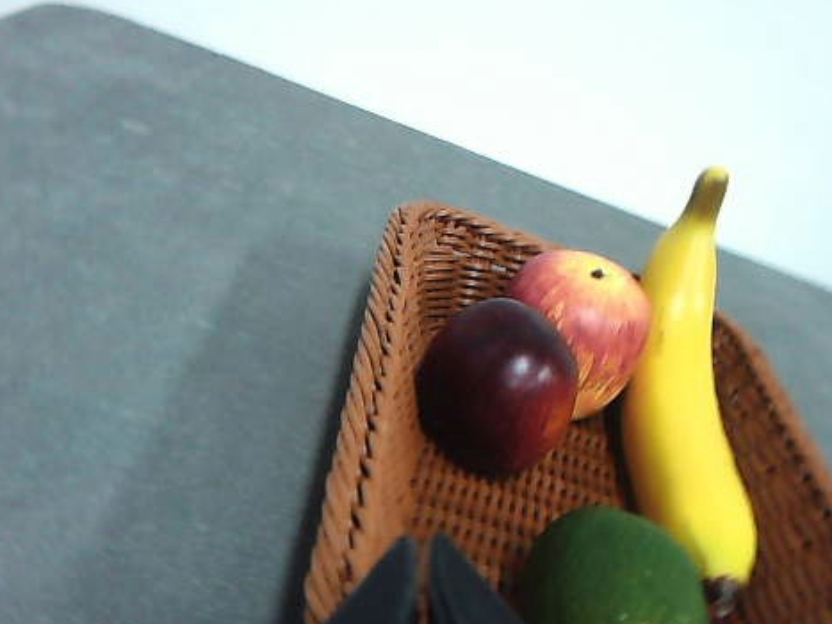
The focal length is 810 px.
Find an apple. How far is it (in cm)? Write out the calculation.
Pixel: (588, 318)
Edges: (555, 250), (624, 385)
Apparent size = sqrt((624 - 555)^2 + (385 - 250)^2) = 152 px
Real size ≈ 6.8 cm
Distance = focal length * real size / apparent size = 810 * 6.8 / 152 = 36.2 cm
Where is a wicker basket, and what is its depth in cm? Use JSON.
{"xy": [376, 473], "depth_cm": 22.1}
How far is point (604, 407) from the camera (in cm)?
39.8
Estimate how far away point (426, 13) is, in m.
0.64
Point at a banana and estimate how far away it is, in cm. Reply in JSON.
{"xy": [677, 400], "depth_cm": 34.7}
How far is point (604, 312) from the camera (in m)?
0.34
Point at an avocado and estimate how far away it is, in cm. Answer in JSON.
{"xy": [619, 617], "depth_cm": 21.9}
